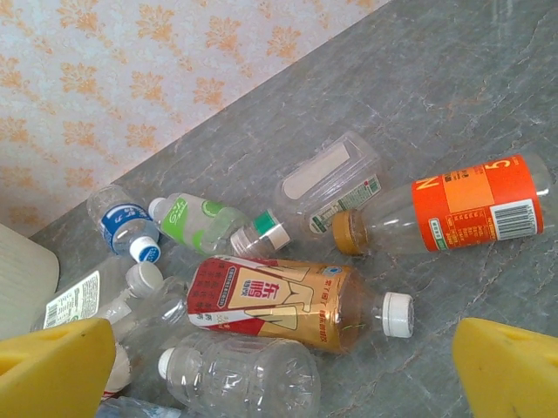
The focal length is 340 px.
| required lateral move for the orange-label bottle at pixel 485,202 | right |
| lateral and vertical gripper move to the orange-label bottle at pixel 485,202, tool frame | right by 13.8 cm; down by 2.6 cm |
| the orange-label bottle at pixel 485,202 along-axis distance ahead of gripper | 14.0 cm |
